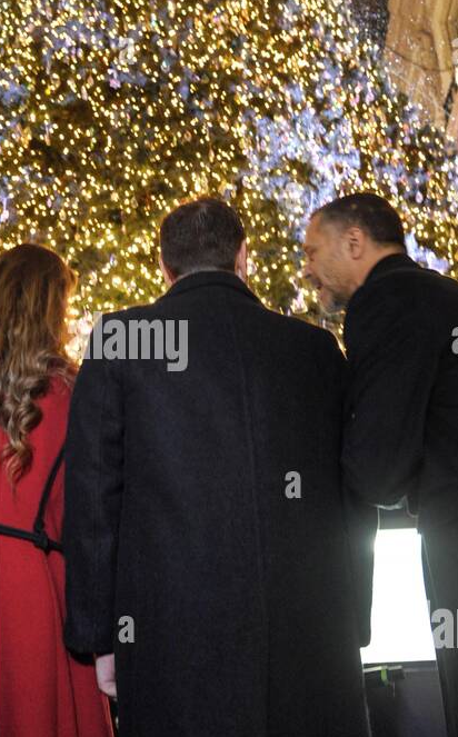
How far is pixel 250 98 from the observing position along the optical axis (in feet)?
21.2

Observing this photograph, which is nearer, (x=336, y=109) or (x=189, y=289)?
(x=189, y=289)

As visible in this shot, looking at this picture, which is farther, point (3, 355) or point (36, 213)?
point (36, 213)

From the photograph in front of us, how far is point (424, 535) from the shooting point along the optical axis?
6.42ft

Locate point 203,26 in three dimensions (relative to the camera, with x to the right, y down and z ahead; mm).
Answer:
(-169, -2202, 6507)

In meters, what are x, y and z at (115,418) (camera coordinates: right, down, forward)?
(-0.22, 0.10, 1.95)

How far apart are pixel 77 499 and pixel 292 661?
50cm

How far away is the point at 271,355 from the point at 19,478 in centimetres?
59

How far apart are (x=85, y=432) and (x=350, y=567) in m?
0.57

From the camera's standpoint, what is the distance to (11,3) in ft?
22.0

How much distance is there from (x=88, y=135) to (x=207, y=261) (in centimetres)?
437

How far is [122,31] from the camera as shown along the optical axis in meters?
6.43

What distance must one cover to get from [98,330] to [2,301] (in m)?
0.30

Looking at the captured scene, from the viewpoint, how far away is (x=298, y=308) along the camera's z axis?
20.3 ft

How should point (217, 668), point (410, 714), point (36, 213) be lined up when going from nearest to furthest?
point (217, 668) → point (410, 714) → point (36, 213)

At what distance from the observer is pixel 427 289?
6.85 ft

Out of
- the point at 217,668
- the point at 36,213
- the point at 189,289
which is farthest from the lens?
the point at 36,213

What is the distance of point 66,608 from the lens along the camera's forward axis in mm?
1869

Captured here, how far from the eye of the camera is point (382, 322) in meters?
2.06

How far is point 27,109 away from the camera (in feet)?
21.1

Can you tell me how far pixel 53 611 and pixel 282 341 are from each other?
2.34 feet

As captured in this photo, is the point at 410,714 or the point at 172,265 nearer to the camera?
the point at 172,265

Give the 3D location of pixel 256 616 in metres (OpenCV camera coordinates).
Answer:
(0.05, 0.44, 1.77)
